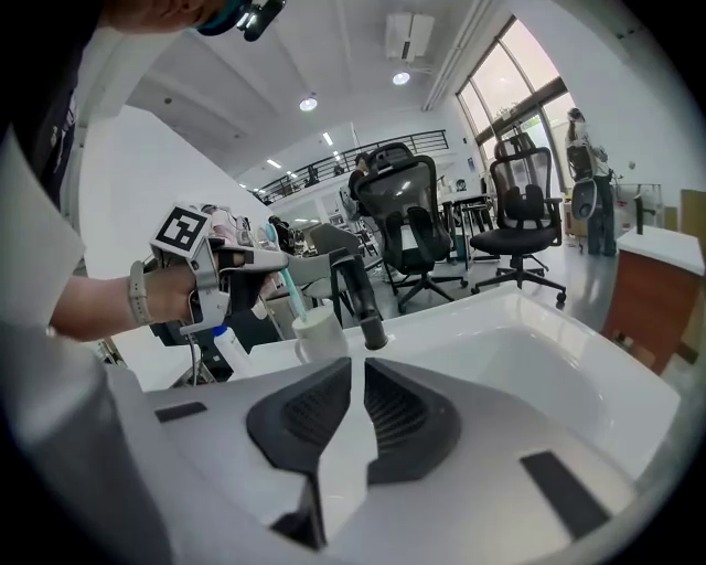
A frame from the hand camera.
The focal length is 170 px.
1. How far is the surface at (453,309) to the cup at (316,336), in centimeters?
27.8
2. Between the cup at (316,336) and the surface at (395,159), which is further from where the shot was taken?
surface at (395,159)
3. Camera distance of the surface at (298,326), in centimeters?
27.0
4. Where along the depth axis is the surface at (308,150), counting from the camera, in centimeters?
486.3
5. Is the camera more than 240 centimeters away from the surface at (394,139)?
yes
